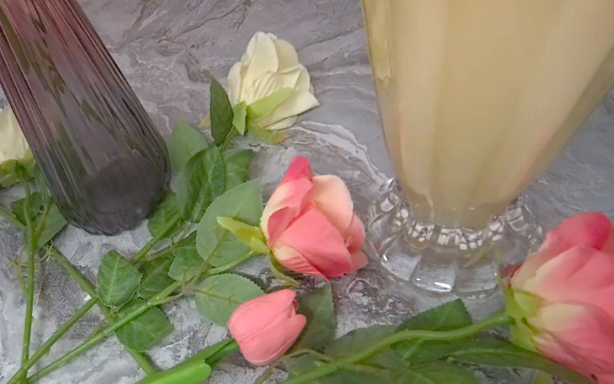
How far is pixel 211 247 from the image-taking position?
0.322 metres

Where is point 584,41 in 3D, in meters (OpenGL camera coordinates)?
(0.077, 0.039, -0.184)

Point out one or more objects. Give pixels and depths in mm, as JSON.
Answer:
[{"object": "bud", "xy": [267, 327], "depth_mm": 272}, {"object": "large rose", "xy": [594, 299], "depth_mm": 248}]

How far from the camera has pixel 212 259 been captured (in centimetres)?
32.2

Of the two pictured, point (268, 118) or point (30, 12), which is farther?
point (268, 118)

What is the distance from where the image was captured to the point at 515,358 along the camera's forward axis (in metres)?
0.256

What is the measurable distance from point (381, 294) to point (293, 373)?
0.245 ft

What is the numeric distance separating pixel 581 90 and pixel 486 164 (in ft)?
0.139

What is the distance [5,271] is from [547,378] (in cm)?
38.3

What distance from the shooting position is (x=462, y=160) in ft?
0.787

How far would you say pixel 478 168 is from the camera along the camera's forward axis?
0.796ft

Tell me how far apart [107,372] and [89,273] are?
9.0 centimetres

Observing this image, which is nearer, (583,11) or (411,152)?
(583,11)

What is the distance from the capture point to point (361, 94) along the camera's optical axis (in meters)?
0.438

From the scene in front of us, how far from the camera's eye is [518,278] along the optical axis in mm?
273

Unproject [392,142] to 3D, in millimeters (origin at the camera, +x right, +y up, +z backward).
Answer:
(37, 21, -259)

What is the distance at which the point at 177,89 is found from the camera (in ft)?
1.560

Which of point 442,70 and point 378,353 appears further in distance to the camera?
point 378,353
